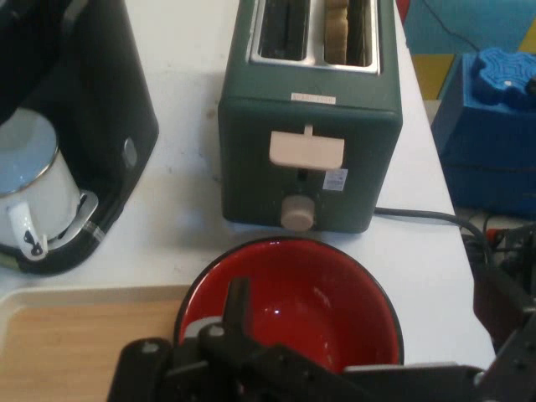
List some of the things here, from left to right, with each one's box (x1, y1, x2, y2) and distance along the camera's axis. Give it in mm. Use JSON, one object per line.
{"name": "black coffee machine", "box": [0, 0, 158, 274], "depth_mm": 354}
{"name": "white enamel mug", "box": [0, 109, 80, 260], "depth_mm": 370}
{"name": "wooden tray", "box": [0, 286, 188, 402], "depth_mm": 393}
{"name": "red bowl", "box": [175, 238, 404, 373], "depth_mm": 412}
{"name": "green toaster", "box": [219, 0, 402, 233], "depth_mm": 340}
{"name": "bread slice", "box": [324, 0, 348, 64], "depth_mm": 362}
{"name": "blue plastic box", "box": [432, 49, 536, 218], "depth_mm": 950}

